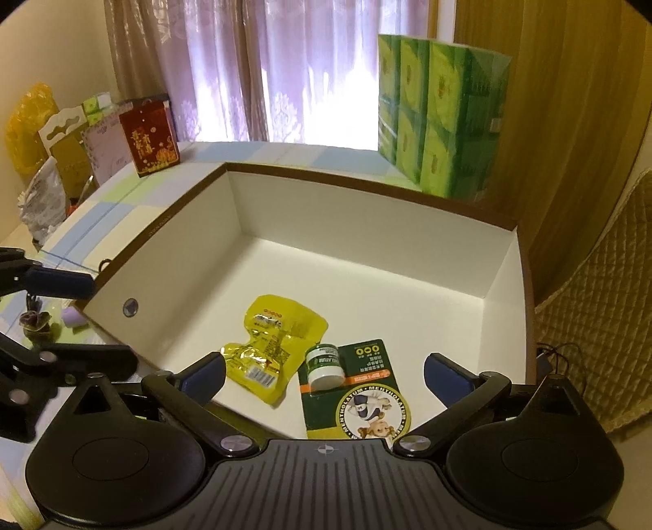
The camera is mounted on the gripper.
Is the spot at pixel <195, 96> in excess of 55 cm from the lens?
yes

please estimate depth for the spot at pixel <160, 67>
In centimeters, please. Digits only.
123.7

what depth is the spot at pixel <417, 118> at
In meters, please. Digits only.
0.424

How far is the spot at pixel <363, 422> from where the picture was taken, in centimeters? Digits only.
23.9

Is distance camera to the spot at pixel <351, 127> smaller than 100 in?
yes

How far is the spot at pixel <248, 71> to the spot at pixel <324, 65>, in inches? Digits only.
14.6

